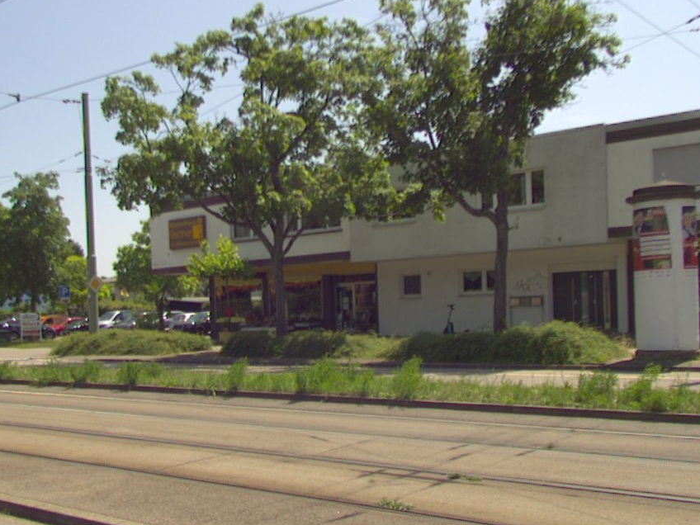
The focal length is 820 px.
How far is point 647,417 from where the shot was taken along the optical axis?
1030cm

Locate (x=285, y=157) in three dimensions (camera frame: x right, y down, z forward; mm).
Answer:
(-2246, -3442, 28180)

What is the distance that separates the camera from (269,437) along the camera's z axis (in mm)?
9702

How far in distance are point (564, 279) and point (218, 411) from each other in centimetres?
2111

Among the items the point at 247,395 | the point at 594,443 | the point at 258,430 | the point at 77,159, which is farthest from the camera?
the point at 77,159

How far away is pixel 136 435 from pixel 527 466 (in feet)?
16.6

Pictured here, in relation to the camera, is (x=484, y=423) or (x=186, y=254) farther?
(x=186, y=254)

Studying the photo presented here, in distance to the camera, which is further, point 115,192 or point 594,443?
point 115,192

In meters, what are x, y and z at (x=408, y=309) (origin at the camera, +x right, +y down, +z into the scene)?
(2.33, 1.88, 34.43)

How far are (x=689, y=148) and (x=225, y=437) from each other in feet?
71.0

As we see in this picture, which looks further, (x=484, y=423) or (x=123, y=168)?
(x=123, y=168)

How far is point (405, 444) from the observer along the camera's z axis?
29.9ft

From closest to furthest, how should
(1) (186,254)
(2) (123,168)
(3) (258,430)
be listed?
1. (3) (258,430)
2. (2) (123,168)
3. (1) (186,254)

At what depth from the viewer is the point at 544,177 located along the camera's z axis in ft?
96.4

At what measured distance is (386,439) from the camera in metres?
9.41

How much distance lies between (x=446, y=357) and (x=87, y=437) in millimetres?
13772

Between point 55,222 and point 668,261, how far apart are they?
35046 mm

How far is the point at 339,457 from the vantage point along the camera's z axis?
839cm

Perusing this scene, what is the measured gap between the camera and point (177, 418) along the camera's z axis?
39.0 feet

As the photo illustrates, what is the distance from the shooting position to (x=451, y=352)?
22.7m

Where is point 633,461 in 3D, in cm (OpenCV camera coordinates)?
(265, 183, 804)

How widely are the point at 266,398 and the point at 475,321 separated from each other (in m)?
20.1

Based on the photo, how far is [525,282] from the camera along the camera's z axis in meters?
31.7
